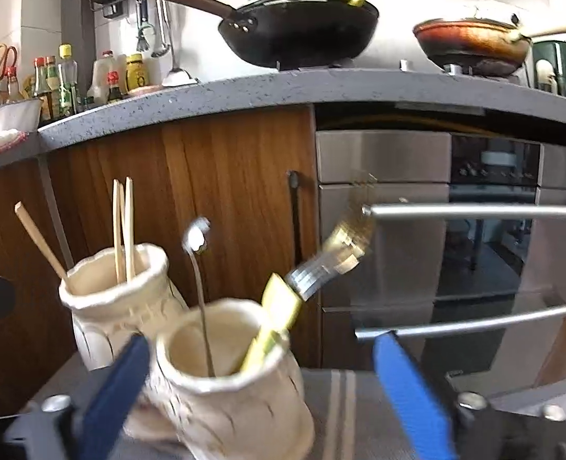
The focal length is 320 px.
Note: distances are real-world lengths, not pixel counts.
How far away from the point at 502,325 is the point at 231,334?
0.531 m

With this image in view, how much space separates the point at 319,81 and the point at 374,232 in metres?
0.232

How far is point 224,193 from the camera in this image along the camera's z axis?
0.469m

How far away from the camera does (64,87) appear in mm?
643

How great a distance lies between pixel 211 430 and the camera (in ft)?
0.499

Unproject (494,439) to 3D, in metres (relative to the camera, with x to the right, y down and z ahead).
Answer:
(0.052, 0.048, 0.052)

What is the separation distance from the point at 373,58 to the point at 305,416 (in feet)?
3.215

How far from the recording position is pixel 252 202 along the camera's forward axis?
1.546ft

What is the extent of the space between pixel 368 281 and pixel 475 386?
42.7 centimetres

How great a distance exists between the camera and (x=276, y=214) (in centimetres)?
47.6

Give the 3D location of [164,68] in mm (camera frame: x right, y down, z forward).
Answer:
(-374, -531, 904)

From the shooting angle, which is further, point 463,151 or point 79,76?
point 79,76

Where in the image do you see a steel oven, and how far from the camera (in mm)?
(475,244), 471 mm

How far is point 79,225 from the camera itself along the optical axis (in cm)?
50.4

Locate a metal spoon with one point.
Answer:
(200, 286)

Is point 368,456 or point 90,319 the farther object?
point 368,456

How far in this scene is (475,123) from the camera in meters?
0.457

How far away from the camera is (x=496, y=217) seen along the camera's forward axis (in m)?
0.407

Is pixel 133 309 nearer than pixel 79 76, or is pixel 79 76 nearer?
pixel 133 309
